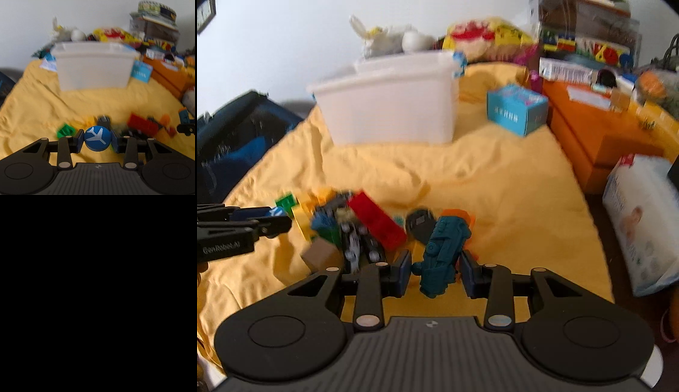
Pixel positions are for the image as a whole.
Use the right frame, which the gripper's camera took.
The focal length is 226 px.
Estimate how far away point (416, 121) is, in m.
0.353
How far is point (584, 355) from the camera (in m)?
0.036
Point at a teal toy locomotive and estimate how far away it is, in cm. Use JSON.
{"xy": [443, 253], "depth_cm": 12.7}
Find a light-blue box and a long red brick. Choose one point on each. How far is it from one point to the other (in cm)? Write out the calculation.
Light-blue box: at (518, 108), depth ≈ 37.0 cm
Long red brick: at (376, 218), depth ≈ 22.5 cm
Gap in the image plane ≈ 28.4 cm
Depth gap = 37.0 - 22.5 = 14.5 cm
Distance = √(gap in the image plane² + depth gap²) = √(28.4² + 14.5²) = 31.9 cm
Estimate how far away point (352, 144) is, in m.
0.410
